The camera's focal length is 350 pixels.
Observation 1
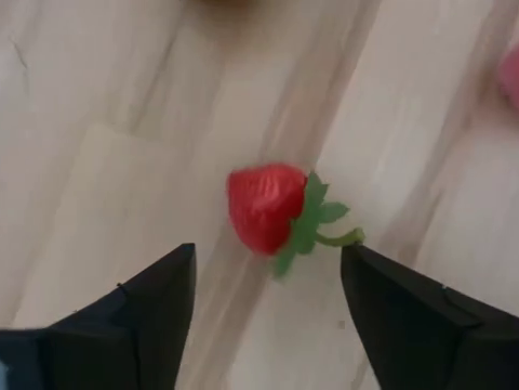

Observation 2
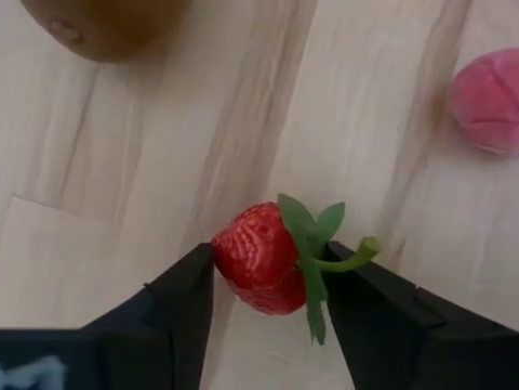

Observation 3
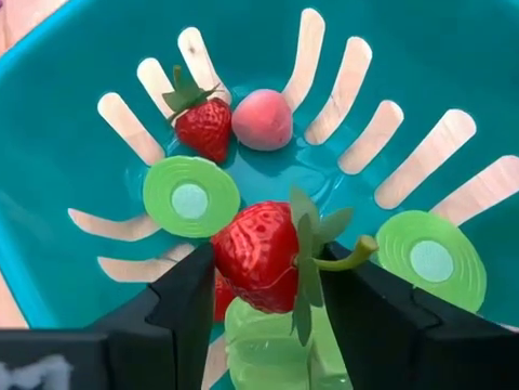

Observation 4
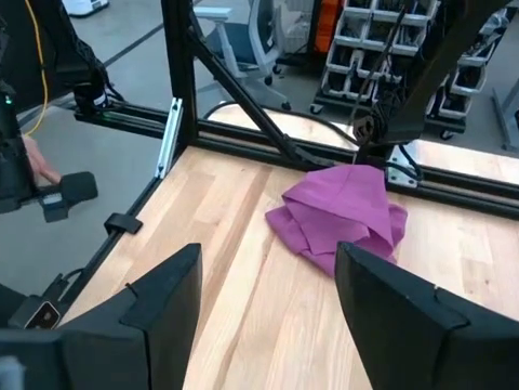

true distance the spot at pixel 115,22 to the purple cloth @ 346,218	3.819 m.
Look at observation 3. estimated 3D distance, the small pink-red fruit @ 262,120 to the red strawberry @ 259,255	0.105 m.
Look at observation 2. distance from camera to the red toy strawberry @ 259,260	0.095 m.
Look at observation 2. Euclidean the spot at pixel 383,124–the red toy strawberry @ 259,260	0.061 m.
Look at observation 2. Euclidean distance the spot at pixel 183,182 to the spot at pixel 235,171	0.019 m.
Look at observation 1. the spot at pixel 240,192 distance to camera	0.117 m.
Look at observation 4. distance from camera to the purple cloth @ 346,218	0.513 m.
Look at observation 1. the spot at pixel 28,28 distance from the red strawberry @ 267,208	0.134 m.
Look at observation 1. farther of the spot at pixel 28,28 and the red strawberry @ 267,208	The spot at pixel 28,28.
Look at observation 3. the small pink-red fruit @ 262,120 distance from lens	0.184 m.
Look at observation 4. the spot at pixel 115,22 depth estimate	3.475 m.
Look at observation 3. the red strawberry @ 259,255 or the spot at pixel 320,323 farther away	The spot at pixel 320,323.
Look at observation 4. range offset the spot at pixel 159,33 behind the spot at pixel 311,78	0.517 m.
